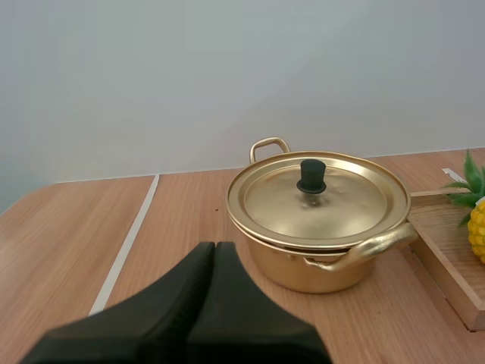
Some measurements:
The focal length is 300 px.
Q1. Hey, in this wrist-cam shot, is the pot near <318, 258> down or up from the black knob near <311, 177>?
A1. down

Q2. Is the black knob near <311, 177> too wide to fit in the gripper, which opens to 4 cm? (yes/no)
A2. No

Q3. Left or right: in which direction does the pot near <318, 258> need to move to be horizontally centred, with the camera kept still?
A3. left

